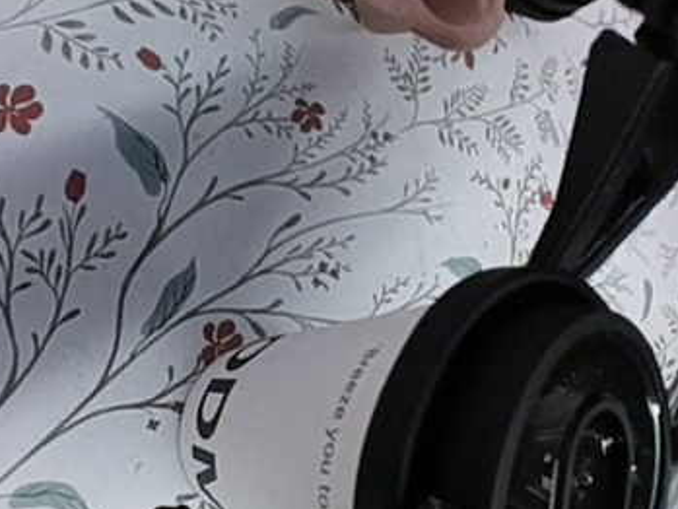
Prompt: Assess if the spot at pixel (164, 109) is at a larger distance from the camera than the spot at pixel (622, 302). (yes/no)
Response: no

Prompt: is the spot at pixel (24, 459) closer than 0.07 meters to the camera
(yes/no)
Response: no

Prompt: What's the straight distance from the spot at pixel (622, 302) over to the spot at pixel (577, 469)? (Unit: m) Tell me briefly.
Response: Around 0.262 meters, point to point.

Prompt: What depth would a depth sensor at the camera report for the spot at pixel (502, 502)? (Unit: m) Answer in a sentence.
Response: It's about 0.097 meters away.

